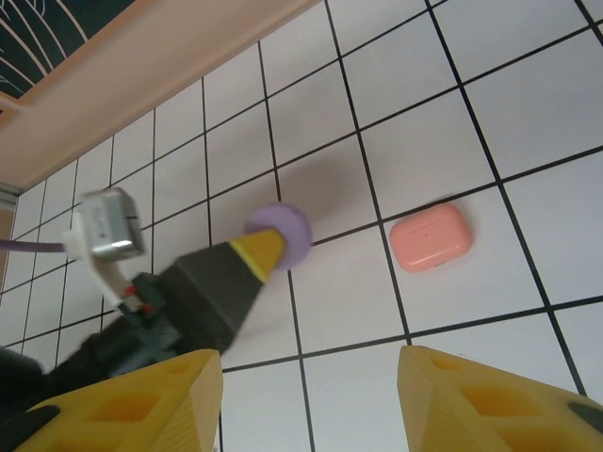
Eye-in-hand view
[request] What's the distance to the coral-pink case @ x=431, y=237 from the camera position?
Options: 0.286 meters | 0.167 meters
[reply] 0.286 meters
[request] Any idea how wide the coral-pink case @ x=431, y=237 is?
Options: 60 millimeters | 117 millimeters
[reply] 60 millimeters
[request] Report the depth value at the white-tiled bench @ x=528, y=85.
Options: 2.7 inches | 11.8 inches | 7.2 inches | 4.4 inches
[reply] 11.8 inches
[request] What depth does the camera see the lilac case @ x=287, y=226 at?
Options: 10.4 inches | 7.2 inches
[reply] 10.4 inches
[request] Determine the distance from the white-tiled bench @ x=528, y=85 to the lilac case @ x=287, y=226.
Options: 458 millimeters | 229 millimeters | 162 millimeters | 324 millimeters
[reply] 229 millimeters
